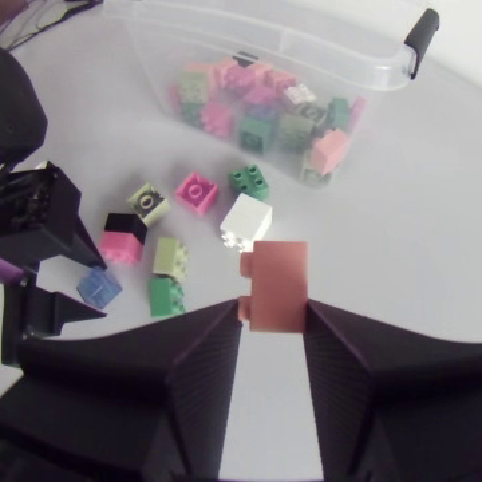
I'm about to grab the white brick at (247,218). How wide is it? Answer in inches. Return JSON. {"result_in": 1.5}
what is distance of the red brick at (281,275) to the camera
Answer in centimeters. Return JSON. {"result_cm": 10.3}
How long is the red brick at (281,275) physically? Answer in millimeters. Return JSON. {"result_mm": 31}
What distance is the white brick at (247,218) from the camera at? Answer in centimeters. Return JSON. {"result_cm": 26.3}
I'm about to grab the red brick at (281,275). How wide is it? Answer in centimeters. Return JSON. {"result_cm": 1.9}
